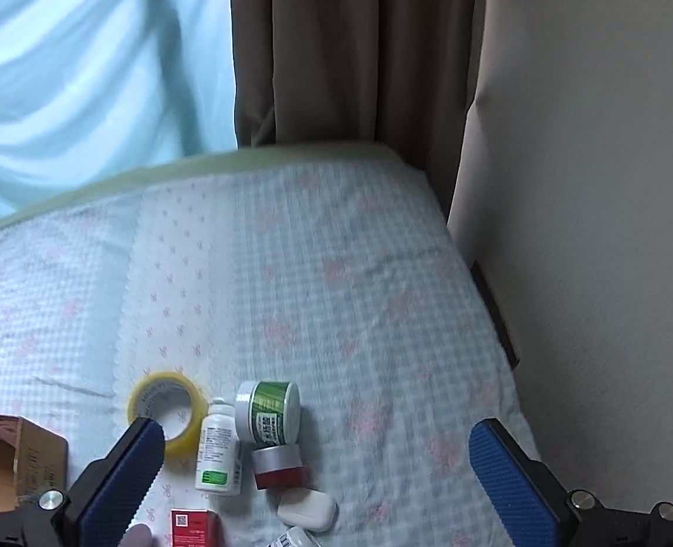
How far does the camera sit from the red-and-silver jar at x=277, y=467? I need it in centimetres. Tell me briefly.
The depth is 30.3 centimetres.
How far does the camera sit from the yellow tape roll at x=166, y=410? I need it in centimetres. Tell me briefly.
The depth is 37.6 centimetres.
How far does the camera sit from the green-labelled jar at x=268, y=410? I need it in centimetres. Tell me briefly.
The depth is 31.9 centimetres.
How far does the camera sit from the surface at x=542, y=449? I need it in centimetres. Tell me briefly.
The depth is 49.5 centimetres.
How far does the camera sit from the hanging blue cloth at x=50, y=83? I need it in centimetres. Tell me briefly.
The depth is 60.1 centimetres.
